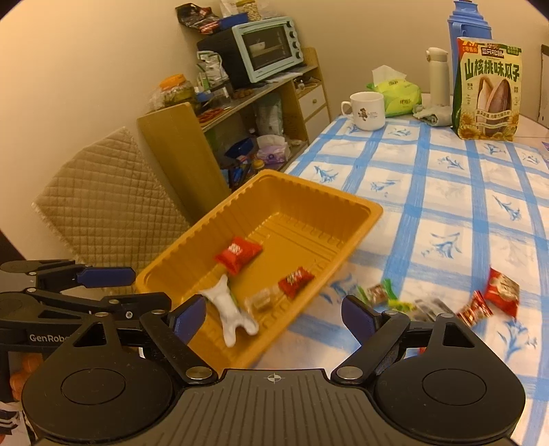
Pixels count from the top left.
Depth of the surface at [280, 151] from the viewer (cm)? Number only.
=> 113.1
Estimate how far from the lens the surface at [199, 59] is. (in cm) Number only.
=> 96.2
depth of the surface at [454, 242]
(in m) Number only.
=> 0.292
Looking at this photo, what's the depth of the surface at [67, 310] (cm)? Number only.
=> 10.9
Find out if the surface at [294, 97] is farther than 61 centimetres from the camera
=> Yes
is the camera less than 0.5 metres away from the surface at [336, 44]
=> No
